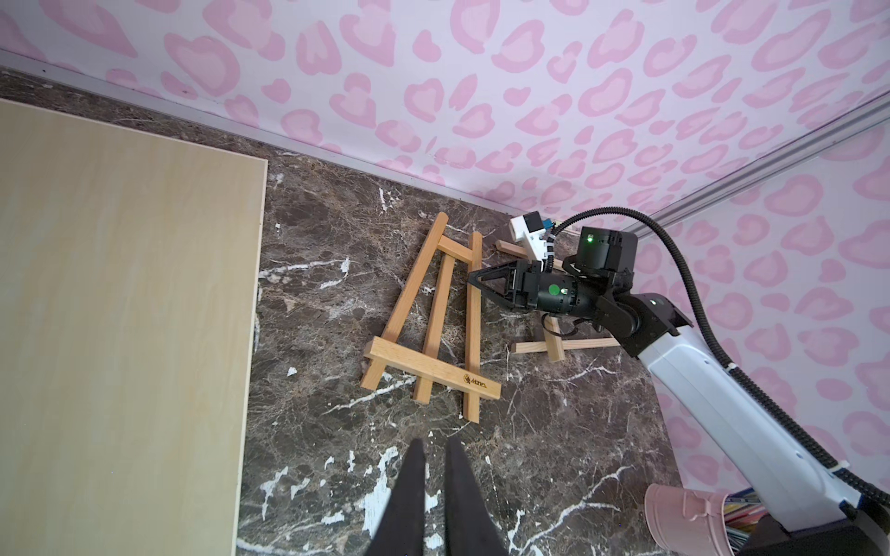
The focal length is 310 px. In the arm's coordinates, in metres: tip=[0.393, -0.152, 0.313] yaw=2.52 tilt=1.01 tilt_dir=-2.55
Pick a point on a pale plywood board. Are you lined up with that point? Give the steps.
Pale plywood board: at (131, 213)
Spot straight below the gripper: (295, 442)
Error right in the image ≈ -0.197 m
Error up in the image ≈ 0.201 m
Image right, in the arm's axes = (cos(yaw), sin(yaw)) = (cos(2.52), sin(2.52)) = (-0.813, 0.582)
Image up, in the arm's axes = (-sin(yaw), cos(yaw)) = (-0.582, -0.813)
Move = error right · image right + error up · image up = -0.197 · (-0.813, 0.582) + 0.201 · (-0.582, -0.813) = (0.043, -0.278) m
Goal = tip + move = (0.393, -0.152) + (0.043, -0.278) = (0.436, -0.430) m
Length of the move = √(0.043² + (-0.278)²) = 0.281 m
Lined up (within 0.02 m)? 0.281 ≥ 0.02, so no
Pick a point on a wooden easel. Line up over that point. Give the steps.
Wooden easel: at (384, 352)
Spot straight below the gripper: (295, 442)
Error right in the image ≈ 0.077 m
Error up in the image ≈ 0.090 m
Image right, in the arm's axes = (cos(yaw), sin(yaw)) = (cos(2.52), sin(2.52)) = (-0.813, 0.582)
Image up, in the arm's axes = (-sin(yaw), cos(yaw)) = (-0.582, -0.813)
Move = error right · image right + error up · image up = 0.077 · (-0.813, 0.582) + 0.090 · (-0.582, -0.813) = (-0.115, -0.028) m
Goal = tip + move = (0.393, -0.152) + (-0.115, -0.028) = (0.278, -0.180) m
Length of the move = √((-0.115)² + (-0.028)²) = 0.118 m
Lined up already (within 0.02 m)? 0.118 ≥ 0.02, so no
